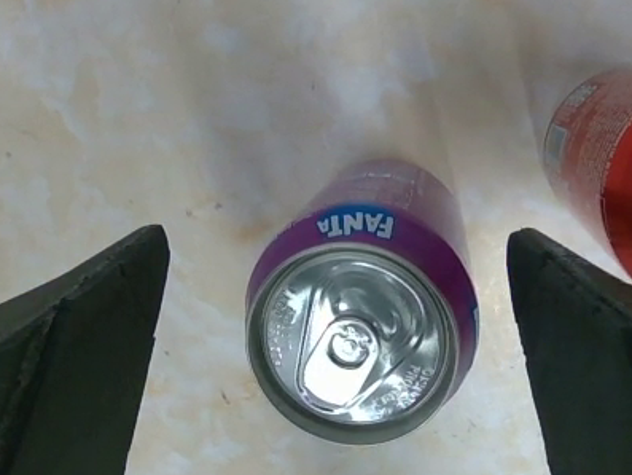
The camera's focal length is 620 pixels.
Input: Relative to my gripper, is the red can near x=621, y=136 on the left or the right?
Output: Right
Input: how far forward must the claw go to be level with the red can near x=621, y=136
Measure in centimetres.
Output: About 2.3 centimetres
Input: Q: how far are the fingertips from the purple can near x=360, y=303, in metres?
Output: About 0.017 metres
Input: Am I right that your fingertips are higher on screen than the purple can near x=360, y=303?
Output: Yes
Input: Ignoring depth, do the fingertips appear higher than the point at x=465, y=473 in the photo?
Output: Yes
